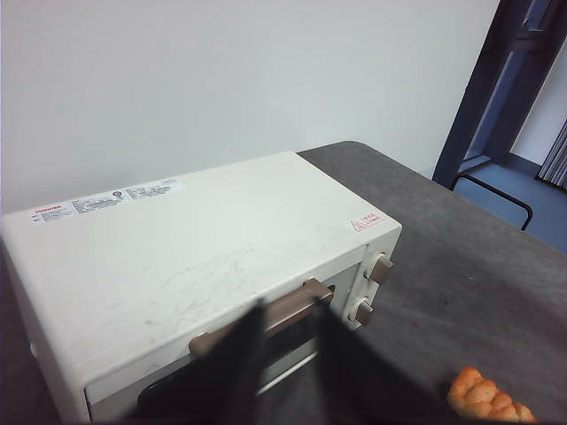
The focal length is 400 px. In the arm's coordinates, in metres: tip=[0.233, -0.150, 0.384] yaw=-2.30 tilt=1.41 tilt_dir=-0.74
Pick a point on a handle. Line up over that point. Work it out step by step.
Handle: at (300, 297)
Where the gripper would land: below the image
Gap right in the image: about 0.025 m
Gap up in the image: about 0.186 m
Image right, in the arm's axes = (cos(yaw), sin(yaw)) = (cos(-2.30), sin(-2.30)) = (-0.666, -0.746)
Image up, in the arm's axes = (-sin(yaw), cos(yaw)) = (0.746, -0.666)
Move = gap right * image right + gap up * image up = 0.025 * (-0.666, -0.746) + 0.186 * (0.746, -0.666) = (0.122, -0.143) m
Goal = tip + move = (0.233, -0.150) + (0.122, -0.143) = (0.355, -0.293) m
Distance to move = sqrt(0.122^2 + (-0.143)^2) = 0.188 m
Lined up to begin with (within 0.02 m)? 0.188 >= 0.02, so no
